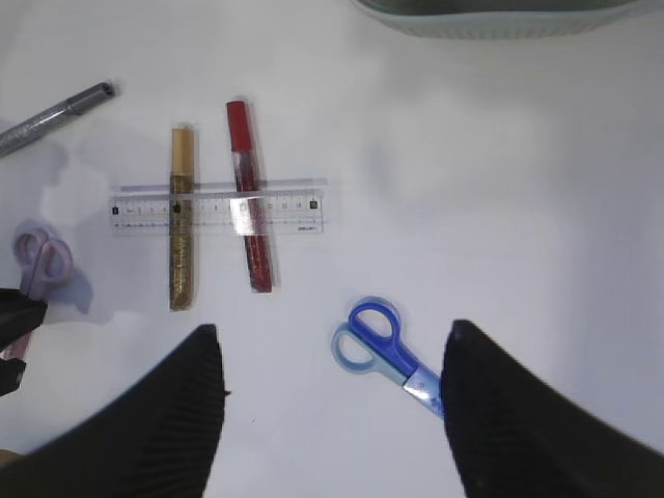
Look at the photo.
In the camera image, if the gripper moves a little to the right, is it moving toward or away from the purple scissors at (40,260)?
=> away from
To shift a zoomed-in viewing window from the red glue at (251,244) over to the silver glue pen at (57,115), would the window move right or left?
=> left
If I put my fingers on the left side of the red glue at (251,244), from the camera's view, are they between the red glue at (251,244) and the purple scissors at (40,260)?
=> yes
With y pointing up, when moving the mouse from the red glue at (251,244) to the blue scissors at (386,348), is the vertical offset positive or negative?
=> negative
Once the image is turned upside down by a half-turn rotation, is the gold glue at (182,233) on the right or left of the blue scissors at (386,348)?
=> right
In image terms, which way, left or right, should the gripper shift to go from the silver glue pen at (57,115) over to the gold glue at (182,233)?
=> right
